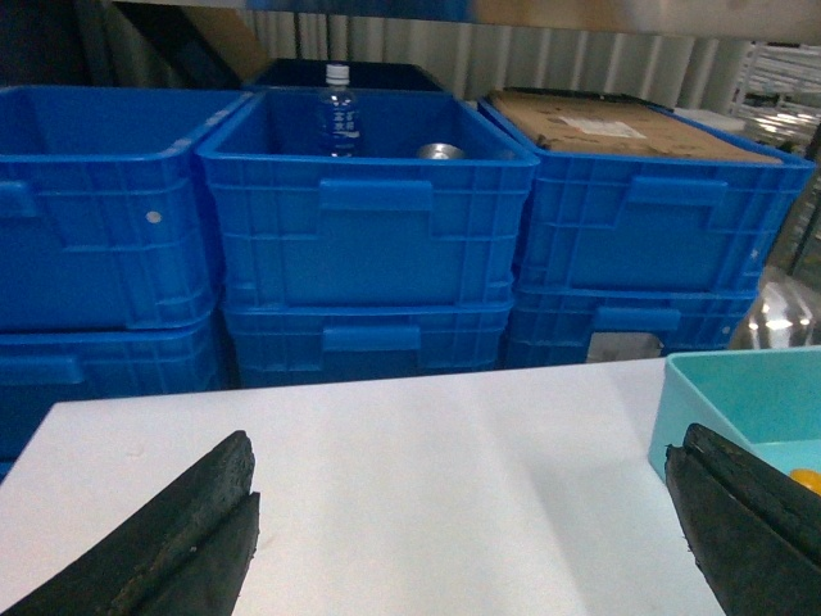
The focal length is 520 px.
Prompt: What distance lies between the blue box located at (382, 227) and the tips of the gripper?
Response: Distance is 42.2 cm.

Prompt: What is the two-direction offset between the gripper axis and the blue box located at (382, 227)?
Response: Go 4.4 cm to the left and 10.8 cm down.

